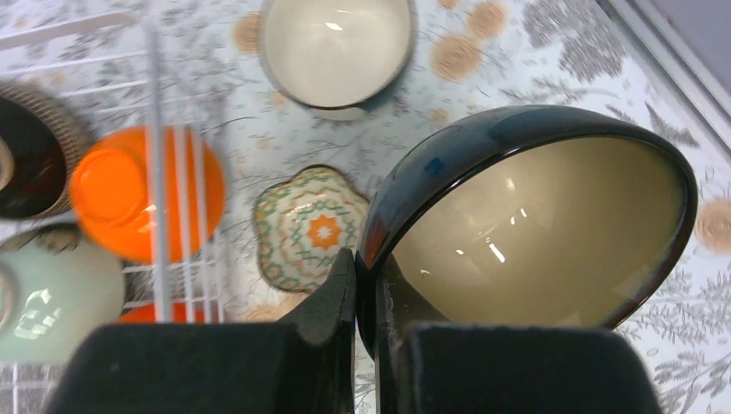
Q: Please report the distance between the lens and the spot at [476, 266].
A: ~6.7 in
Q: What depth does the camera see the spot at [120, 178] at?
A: ~10.1 in
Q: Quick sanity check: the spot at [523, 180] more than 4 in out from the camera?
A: yes
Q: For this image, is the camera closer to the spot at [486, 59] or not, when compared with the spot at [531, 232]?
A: no
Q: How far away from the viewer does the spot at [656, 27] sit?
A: ~11.4 in
